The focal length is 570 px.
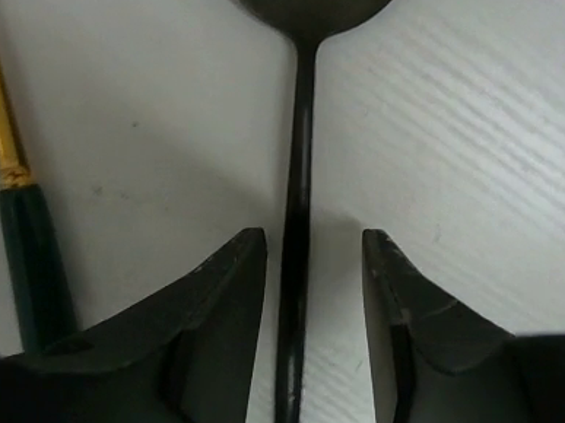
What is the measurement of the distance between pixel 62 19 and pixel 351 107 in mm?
74

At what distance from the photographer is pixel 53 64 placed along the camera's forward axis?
0.471ft

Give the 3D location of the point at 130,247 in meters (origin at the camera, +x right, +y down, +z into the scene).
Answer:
(-0.039, 0.009, 0.153)

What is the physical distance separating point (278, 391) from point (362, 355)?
0.083 ft

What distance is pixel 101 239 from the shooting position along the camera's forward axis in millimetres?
153

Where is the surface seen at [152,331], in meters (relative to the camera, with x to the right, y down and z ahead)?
(-0.018, 0.016, 0.082)

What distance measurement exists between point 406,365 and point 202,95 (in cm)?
9.7

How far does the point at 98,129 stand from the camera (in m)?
0.147

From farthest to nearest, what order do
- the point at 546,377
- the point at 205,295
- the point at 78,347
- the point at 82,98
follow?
1. the point at 82,98
2. the point at 205,295
3. the point at 78,347
4. the point at 546,377

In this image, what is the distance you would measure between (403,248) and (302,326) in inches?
1.35

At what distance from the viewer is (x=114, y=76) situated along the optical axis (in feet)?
0.474

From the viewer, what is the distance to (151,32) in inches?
5.61

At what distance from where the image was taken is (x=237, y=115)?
147mm

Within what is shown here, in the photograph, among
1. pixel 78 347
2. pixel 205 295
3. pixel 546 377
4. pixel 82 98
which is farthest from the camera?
pixel 82 98

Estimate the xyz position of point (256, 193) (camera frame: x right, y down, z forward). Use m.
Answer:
(-0.007, -0.005, 0.151)

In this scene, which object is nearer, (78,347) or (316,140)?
(78,347)

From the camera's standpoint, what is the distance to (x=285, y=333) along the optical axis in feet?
0.514

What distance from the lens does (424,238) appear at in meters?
0.155

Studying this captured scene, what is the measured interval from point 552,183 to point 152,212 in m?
0.109

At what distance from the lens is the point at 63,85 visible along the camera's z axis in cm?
14.4

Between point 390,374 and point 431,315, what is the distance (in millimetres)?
11

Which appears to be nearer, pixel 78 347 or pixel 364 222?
pixel 78 347

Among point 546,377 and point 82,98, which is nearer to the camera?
point 546,377
